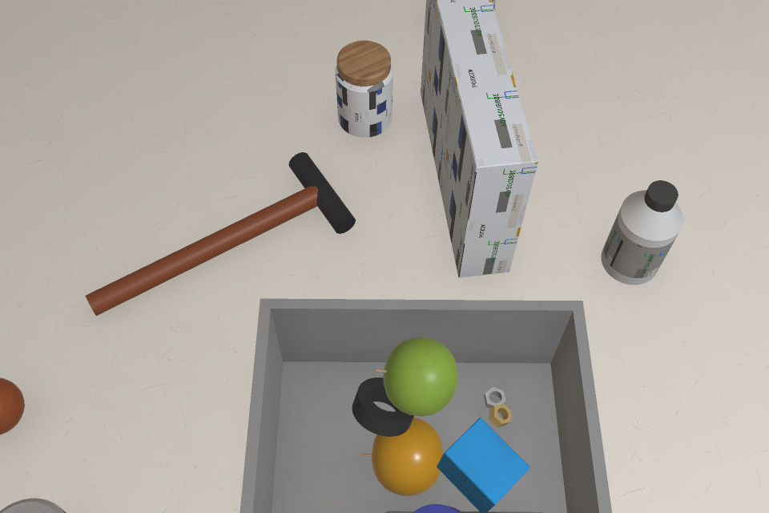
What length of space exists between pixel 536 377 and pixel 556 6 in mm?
563

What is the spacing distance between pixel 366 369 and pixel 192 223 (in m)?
0.274

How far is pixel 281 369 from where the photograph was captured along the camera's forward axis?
85.3 cm

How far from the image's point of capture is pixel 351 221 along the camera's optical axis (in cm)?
94.3

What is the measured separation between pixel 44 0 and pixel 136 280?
0.509m

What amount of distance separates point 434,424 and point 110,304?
36.5 centimetres

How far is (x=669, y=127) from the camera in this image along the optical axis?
1.040 metres

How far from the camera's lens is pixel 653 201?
0.822 m

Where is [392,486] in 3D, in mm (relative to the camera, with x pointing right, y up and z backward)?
(7, -209, -752)

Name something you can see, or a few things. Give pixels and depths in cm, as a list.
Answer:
- nut (503, 412): 82.3 cm
- block (482, 466): 69.4 cm

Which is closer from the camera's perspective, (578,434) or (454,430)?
(578,434)

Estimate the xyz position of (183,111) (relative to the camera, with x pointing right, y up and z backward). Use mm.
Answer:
(-254, 184, -1049)

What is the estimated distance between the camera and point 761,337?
88.6cm

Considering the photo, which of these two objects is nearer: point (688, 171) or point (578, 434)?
point (578, 434)

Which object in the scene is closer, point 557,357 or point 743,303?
point 557,357

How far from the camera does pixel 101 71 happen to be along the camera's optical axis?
1.084m

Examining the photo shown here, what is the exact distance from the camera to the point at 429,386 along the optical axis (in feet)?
2.304

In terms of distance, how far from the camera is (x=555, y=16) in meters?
1.144
